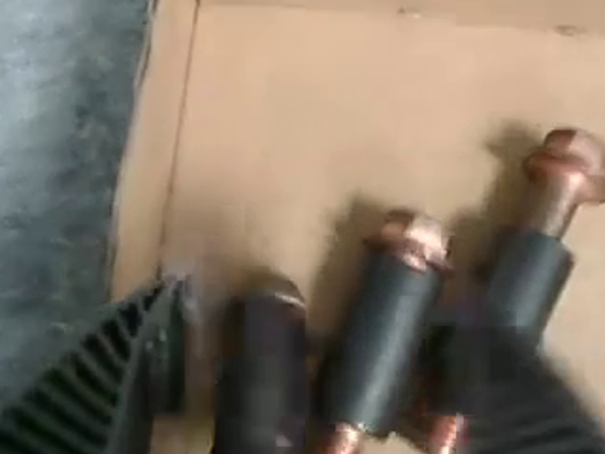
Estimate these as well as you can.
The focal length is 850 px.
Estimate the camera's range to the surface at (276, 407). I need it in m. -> 0.154 m
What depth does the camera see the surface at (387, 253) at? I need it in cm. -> 17.4 cm
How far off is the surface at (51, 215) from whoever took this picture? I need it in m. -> 0.189 m
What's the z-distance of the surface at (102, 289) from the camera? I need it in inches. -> 7.3 in
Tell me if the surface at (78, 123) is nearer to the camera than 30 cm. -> yep
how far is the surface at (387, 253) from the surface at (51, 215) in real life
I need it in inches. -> 3.0 in
